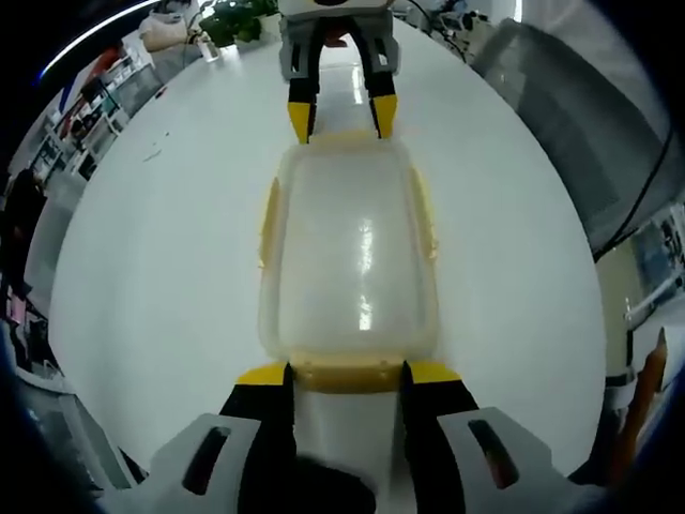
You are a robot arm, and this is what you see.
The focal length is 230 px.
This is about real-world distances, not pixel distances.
What distance separates pixel (514,218) from pixel (460,196)?
2.1 inches

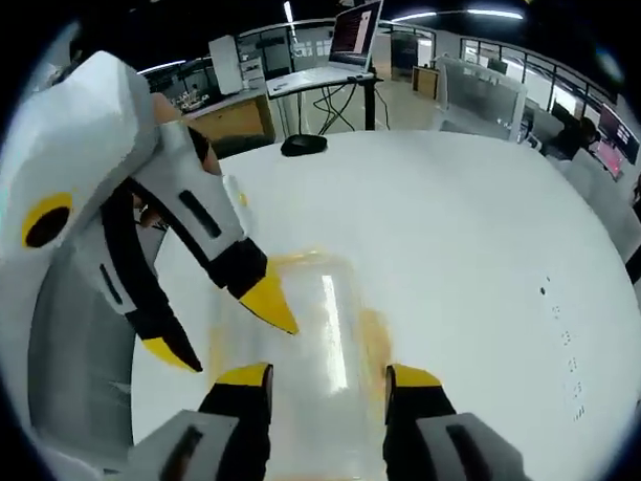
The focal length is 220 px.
What distance separates pixel (279,133) from pixel (196,375)?
80.3 inches

